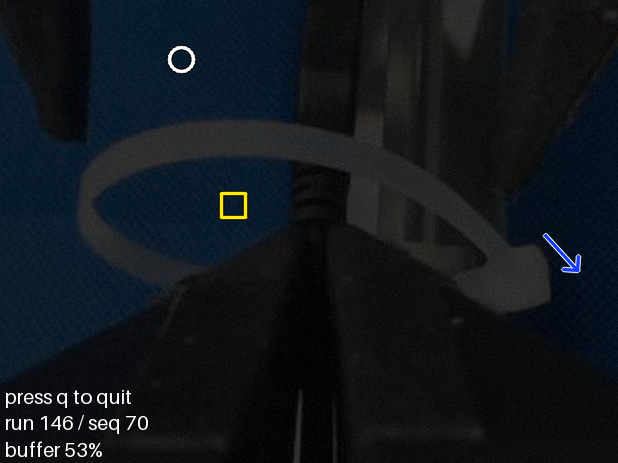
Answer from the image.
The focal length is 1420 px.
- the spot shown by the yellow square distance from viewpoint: 9.6 inches
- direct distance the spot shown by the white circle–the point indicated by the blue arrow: 3.2 inches
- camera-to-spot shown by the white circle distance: 10.2 inches
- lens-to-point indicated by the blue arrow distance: 9.3 inches
